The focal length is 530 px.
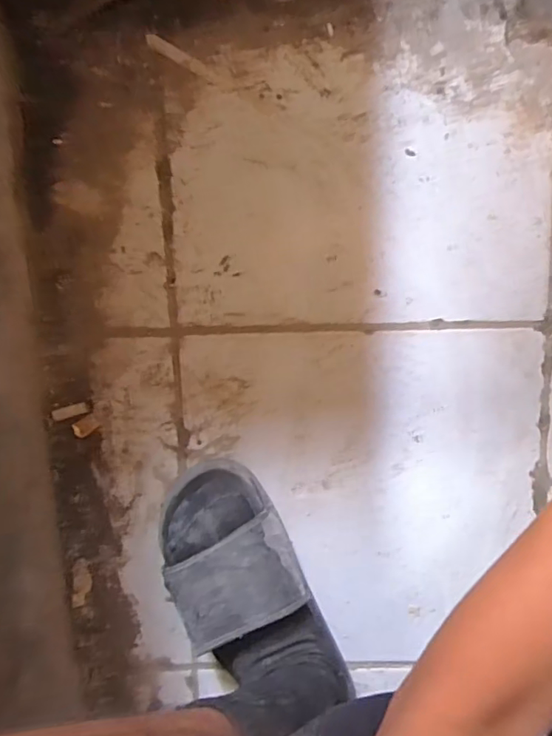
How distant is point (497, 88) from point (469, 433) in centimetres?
26.8

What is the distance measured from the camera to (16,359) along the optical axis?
0.404 metres

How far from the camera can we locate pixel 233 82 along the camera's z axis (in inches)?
15.64

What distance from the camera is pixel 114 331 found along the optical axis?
0.441m

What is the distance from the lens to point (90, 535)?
47.6 cm

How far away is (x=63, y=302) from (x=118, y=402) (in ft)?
0.304

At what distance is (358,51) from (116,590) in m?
0.491

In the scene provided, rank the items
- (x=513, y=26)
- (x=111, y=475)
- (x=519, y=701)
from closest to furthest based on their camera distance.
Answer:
(x=519, y=701)
(x=513, y=26)
(x=111, y=475)

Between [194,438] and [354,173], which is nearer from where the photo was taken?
[354,173]

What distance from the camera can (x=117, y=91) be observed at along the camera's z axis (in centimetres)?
40.5

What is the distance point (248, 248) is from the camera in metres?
0.418

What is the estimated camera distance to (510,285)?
1.353ft

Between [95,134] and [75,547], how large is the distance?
1.135 feet

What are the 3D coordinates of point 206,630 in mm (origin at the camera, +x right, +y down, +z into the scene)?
(-53, 202, 414)

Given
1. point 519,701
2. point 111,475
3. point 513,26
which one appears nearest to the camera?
point 519,701

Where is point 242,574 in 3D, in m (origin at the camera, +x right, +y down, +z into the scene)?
(-0.025, 0.154, 0.399)

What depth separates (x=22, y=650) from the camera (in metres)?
0.395

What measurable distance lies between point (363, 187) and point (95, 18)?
0.233 m

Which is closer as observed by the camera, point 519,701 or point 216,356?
point 519,701

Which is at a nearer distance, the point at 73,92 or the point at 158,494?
the point at 73,92

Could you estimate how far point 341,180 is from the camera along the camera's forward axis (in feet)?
1.330

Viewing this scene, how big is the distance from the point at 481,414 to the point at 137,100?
365mm

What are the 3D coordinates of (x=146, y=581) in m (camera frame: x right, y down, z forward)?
(-0.116, 0.191, 0.482)
